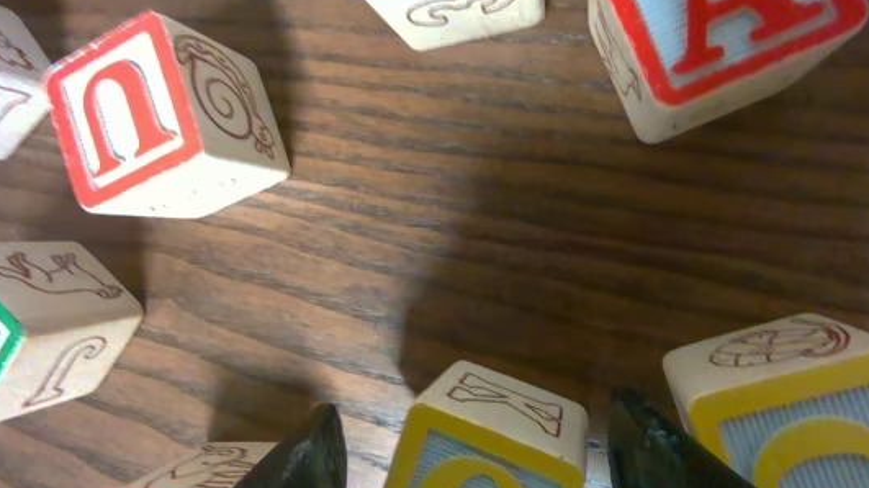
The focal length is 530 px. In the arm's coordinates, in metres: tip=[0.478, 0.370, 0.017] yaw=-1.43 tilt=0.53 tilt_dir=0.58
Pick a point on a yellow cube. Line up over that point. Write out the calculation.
Yellow cube: pixel (483, 487)
Spot straight below the gripper: (459, 442)
Error right in the image ≈ 0.007 m
Error up in the image ≈ -0.004 m
Image right, in the arm's axes = (cos(yaw), sin(yaw)) = (cos(-1.43), sin(-1.43)) = (0.140, -0.990)
Image up, in the arm's axes = (-sin(yaw), cos(yaw)) = (0.990, 0.140)
Move = error right * image right + error up * image up = 0.007 * (0.140, -0.990) + (-0.004) * (0.990, 0.140) = (-0.003, -0.007) m
Goal = tip + move = (0.478, 0.370) + (-0.003, -0.007) = (0.475, 0.363) m
Distance to move = sqrt((-0.003)^2 + (-0.007)^2) = 0.008 m
Lined up before the move (within 0.02 m)? 0.008 < 0.02, so yes
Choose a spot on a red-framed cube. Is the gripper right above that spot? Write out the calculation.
Red-framed cube: pixel (162, 113)
Spot straight below the gripper: (459, 442)
Error right in the image ≈ -0.053 m
Error up in the image ≈ 0.059 m
Image right, in the arm's axes = (cos(yaw), sin(yaw)) = (cos(-1.43), sin(-1.43)) = (0.140, -0.990)
Image up, in the arm's axes = (-sin(yaw), cos(yaw)) = (0.990, 0.140)
Move = error right * image right + error up * image up = -0.053 * (0.140, -0.990) + 0.059 * (0.990, 0.140) = (0.051, 0.061) m
Goal = tip + move = (0.478, 0.370) + (0.051, 0.061) = (0.529, 0.431) m
Distance to move = sqrt(0.051^2 + 0.061^2) = 0.080 m
Lined up (within 0.02 m)? 0.080 >= 0.02, so no
